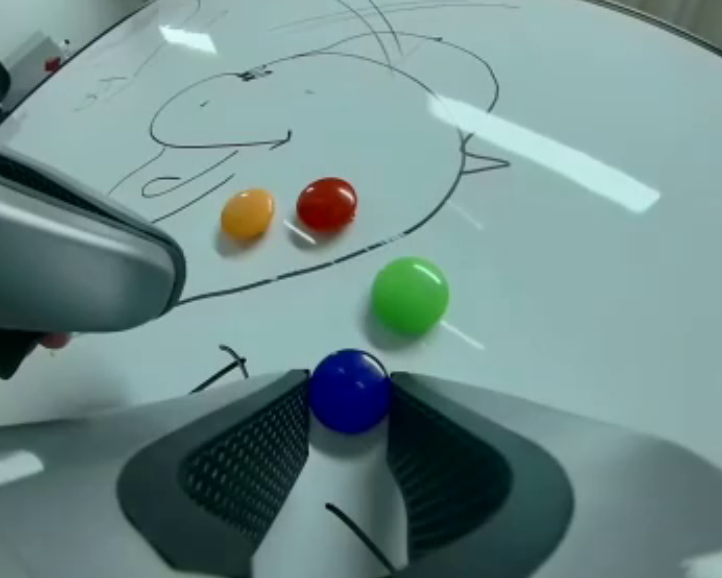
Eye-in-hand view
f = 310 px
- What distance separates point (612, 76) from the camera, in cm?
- 15.4 cm
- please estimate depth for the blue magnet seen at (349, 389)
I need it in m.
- 0.113 m
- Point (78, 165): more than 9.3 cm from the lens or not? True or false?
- true
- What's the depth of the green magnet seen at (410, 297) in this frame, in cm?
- 11.6 cm
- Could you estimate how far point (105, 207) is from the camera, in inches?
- 3.0 in
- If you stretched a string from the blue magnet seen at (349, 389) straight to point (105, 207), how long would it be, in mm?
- 99 mm
